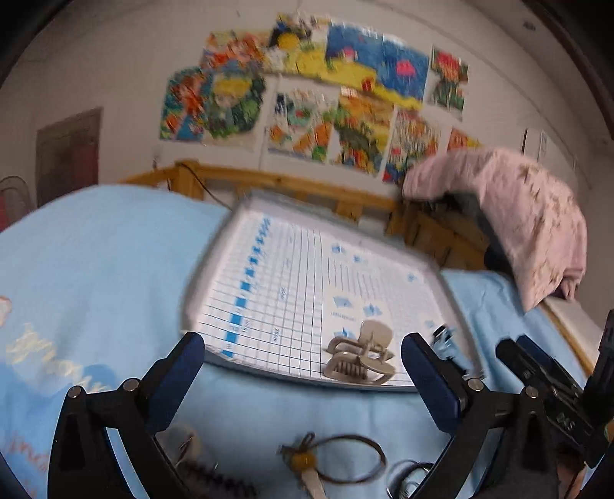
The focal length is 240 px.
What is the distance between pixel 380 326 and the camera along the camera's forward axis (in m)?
0.192

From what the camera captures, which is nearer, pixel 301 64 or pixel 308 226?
pixel 308 226

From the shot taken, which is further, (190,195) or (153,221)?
(190,195)

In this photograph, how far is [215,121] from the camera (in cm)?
84.4

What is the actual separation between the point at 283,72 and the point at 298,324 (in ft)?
3.377

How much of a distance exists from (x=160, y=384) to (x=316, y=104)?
106.2 cm

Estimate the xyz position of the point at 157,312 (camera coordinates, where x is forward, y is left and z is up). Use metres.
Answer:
(0.173, 0.125, -0.039)

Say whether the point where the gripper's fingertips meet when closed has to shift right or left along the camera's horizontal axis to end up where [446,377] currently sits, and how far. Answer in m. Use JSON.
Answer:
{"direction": "right", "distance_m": 0.052}

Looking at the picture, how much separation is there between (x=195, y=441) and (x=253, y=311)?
0.423ft

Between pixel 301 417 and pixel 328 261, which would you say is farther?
pixel 328 261

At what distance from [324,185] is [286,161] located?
197mm

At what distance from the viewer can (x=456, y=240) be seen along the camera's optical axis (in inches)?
27.13

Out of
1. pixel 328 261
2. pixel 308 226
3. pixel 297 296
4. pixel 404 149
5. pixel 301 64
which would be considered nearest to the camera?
pixel 297 296

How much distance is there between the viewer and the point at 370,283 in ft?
1.027

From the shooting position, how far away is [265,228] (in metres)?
0.313

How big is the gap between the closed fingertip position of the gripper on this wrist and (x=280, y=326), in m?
0.088

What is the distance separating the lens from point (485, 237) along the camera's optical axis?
55.0cm

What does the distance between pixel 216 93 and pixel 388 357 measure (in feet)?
3.687

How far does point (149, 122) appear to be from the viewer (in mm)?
802

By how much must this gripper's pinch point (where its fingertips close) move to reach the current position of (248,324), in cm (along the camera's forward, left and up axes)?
(7.4, 4.9, -1.7)

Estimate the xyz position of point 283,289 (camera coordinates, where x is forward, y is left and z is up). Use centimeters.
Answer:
(24.5, 2.1, -2.3)

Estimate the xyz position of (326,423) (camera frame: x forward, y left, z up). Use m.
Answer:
(0.166, -0.019, -0.130)

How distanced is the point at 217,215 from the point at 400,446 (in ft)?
1.107

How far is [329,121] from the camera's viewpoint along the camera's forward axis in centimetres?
86.7

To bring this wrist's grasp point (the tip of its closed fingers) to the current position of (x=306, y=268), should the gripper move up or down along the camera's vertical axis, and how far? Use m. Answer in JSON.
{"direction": "up", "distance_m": 0.033}

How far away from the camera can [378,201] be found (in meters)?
1.005

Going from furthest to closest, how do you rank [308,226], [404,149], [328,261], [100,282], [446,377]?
[404,149], [308,226], [328,261], [100,282], [446,377]
